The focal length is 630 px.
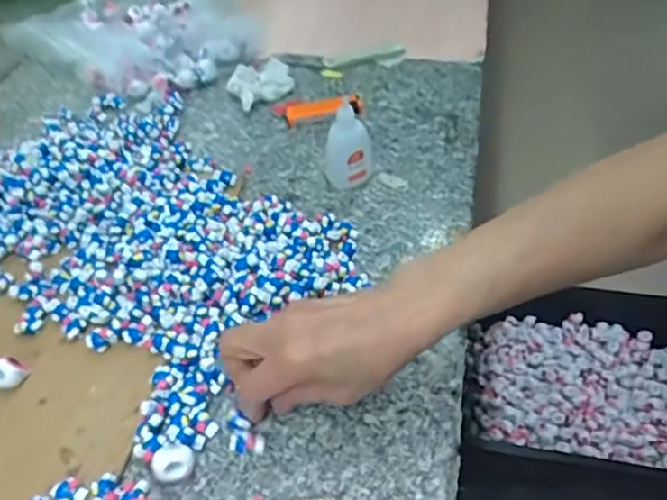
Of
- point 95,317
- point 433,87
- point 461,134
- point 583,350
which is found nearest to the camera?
point 95,317

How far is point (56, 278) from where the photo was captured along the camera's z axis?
20.67 inches

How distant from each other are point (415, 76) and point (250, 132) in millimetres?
205

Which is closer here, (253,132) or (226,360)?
(226,360)

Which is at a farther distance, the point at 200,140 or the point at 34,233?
the point at 200,140

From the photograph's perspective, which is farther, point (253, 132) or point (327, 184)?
point (253, 132)

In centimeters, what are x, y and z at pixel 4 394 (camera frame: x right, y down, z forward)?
(-24.0, 10.5, 46.0)

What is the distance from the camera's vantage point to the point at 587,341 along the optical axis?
1173 millimetres

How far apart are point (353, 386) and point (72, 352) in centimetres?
23.2

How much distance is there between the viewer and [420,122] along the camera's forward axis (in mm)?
665

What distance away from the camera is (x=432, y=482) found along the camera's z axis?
0.389m

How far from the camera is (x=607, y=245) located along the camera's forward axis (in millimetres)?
373

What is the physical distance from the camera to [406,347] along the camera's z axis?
0.379 metres

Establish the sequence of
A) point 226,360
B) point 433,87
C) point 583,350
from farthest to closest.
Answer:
point 583,350, point 433,87, point 226,360

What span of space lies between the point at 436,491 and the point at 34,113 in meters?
0.643

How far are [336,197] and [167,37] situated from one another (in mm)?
370

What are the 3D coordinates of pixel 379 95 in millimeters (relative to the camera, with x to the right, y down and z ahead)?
(53, -176, 711)

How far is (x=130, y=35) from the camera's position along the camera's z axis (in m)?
0.759

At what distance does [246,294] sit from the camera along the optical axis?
479mm

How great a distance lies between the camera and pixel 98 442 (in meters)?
0.424

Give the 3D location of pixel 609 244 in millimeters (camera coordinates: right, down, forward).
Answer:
(164, -3, 372)

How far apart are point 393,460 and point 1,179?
1.407 ft
